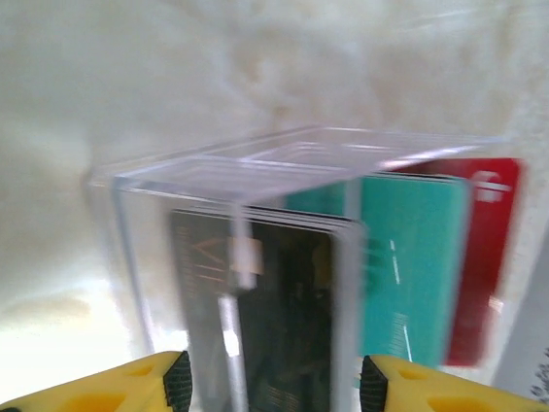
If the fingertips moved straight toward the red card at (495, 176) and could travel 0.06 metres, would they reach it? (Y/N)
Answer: N
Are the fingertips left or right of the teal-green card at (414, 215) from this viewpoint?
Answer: left
